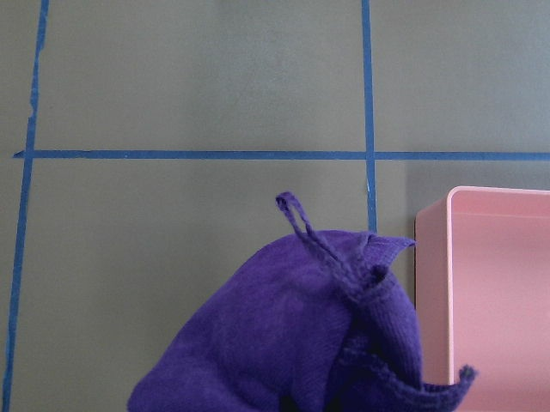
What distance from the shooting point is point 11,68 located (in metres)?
0.482

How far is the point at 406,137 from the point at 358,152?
2.46 inches

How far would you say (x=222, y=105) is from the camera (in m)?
0.483

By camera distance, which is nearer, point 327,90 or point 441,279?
point 441,279

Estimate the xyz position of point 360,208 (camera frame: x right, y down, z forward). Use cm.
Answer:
(10.0, 0.4, 47.2)

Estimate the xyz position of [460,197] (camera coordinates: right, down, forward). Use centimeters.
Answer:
(18.9, -0.7, 40.8)

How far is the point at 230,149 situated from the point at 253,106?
6.1cm

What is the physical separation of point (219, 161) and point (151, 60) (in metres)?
0.152

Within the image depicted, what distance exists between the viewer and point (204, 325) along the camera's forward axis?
7.58 inches

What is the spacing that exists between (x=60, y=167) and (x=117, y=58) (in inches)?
5.87

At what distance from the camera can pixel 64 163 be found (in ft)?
1.536

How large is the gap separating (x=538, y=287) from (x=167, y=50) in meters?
0.527

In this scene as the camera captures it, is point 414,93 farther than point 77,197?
Yes

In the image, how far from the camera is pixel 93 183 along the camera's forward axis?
18.35 inches

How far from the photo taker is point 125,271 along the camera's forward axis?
0.454 m

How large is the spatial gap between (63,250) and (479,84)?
541 millimetres

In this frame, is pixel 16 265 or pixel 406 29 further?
pixel 406 29

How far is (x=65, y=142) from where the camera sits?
472 millimetres

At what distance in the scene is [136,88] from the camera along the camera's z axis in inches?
18.97

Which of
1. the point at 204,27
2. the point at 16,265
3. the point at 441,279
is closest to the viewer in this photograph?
the point at 441,279

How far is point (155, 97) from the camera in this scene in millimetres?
481

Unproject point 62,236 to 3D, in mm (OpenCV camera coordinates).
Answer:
(-246, 37, 457)

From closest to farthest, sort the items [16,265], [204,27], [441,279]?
1. [441,279]
2. [16,265]
3. [204,27]
